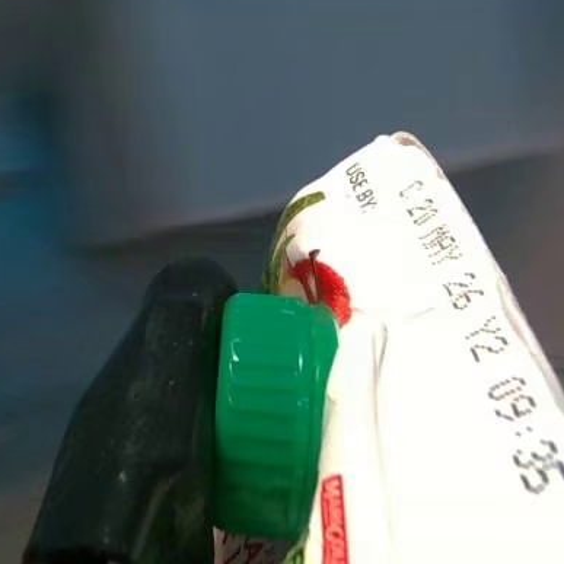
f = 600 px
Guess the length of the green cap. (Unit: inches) 1.1
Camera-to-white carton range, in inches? 2.5
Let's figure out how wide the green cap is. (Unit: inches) 0.5
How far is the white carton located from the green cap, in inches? 0.7
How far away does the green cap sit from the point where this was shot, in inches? 2.5
